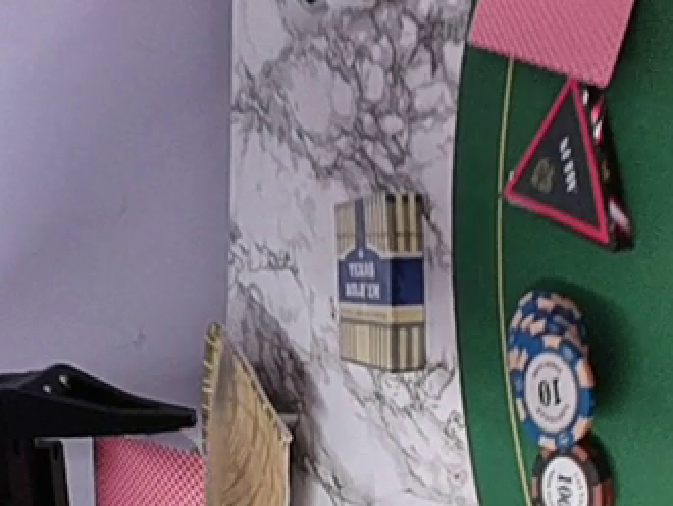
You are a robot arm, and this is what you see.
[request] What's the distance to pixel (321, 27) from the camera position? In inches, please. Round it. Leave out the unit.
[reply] 18
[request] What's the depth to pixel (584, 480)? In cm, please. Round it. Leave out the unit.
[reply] 24
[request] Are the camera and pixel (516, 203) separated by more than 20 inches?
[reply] No.
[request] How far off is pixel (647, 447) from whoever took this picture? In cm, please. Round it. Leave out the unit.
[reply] 22
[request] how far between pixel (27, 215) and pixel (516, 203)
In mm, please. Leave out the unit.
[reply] 524
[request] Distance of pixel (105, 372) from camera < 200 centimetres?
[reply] Yes.
